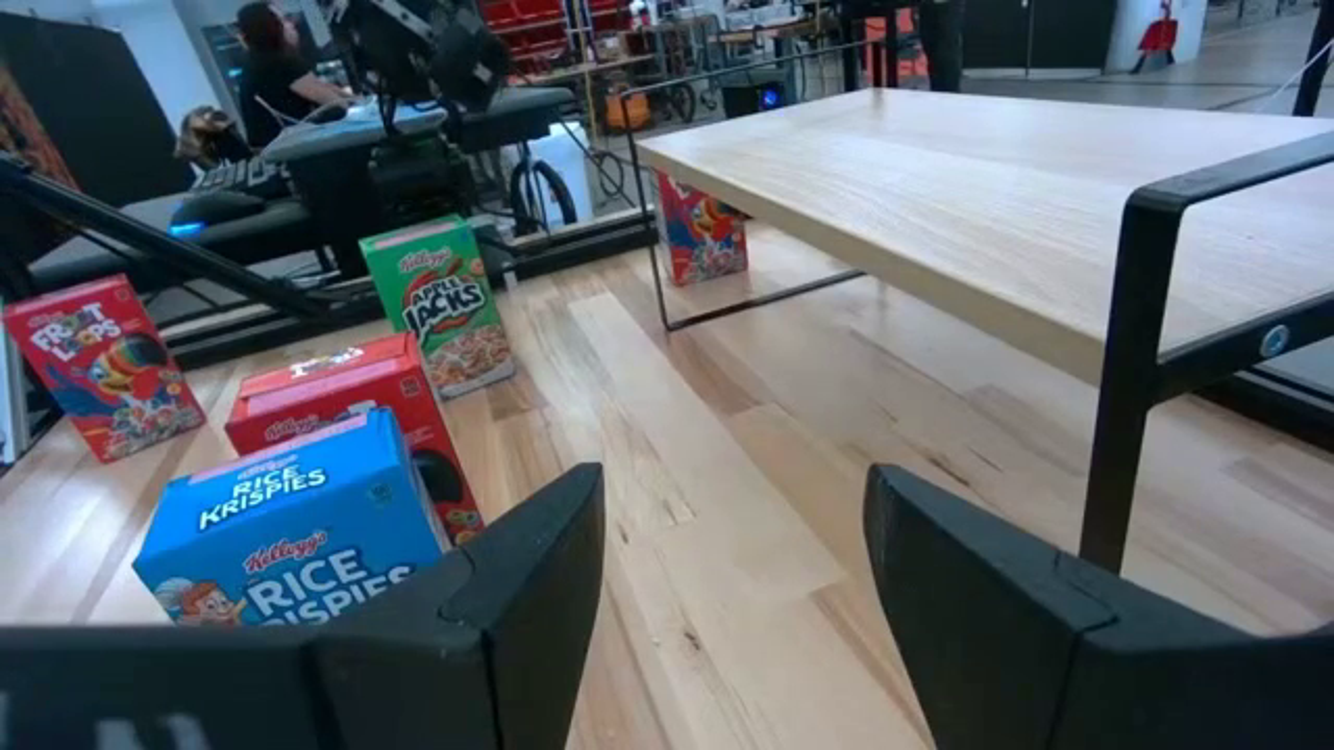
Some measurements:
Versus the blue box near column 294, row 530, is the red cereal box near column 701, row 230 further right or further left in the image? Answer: right
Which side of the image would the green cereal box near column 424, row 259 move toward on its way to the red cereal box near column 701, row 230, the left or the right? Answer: right
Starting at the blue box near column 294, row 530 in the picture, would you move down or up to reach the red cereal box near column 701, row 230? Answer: up
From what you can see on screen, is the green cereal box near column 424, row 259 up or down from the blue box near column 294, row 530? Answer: up
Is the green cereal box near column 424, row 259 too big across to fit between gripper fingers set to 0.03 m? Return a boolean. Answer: True
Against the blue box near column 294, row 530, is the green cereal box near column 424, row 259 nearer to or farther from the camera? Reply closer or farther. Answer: farther
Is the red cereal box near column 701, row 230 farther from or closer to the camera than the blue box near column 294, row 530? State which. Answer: farther
